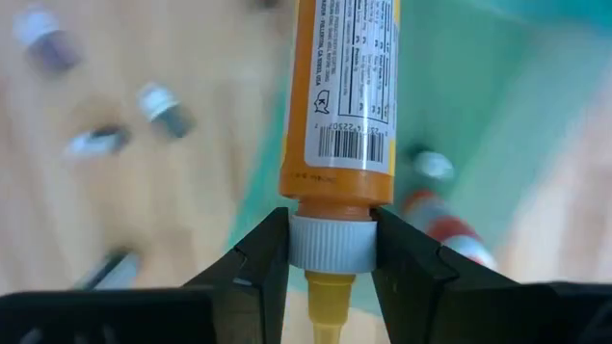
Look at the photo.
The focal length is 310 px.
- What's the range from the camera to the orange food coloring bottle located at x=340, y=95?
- 8.9 cm
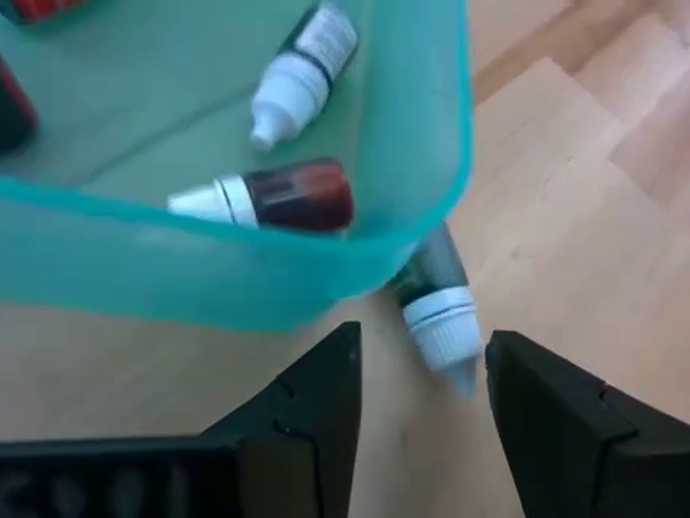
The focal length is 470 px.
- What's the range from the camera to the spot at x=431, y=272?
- 11.3 cm
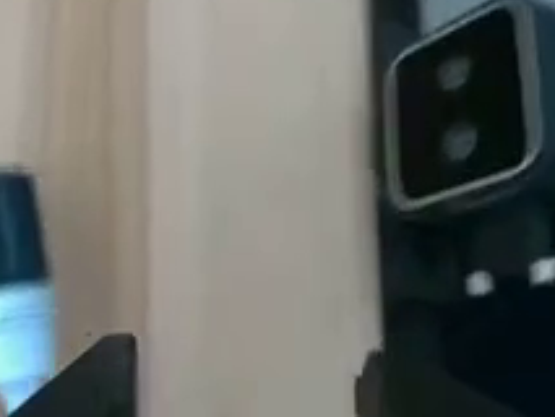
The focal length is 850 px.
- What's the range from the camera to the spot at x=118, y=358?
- 9.5 cm
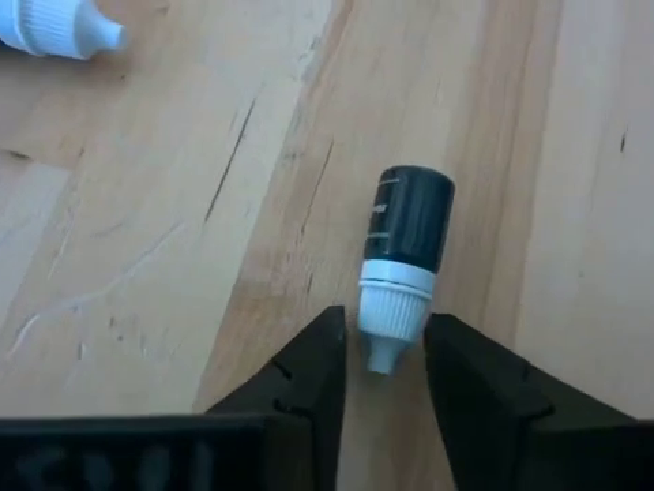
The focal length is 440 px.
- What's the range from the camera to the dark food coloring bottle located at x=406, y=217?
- 9.9 cm
